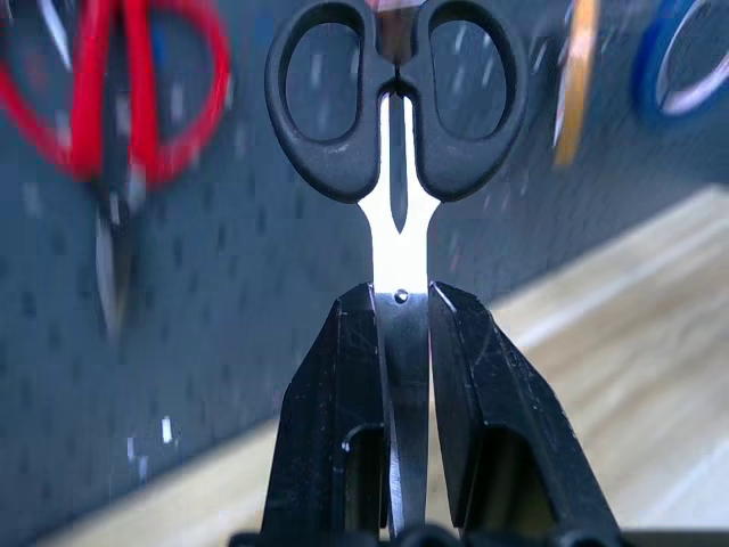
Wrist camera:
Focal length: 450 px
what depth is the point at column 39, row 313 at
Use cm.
It's about 22.2 cm away.
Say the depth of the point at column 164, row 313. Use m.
It's roughly 0.255 m from the lens.
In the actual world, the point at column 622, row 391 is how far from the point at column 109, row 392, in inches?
Estimated: 13.8 in.
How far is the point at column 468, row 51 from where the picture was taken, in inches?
Estimated at 10.9 in.
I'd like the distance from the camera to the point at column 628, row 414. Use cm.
Estimated at 31.8 cm.
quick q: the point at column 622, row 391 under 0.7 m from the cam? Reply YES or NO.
YES
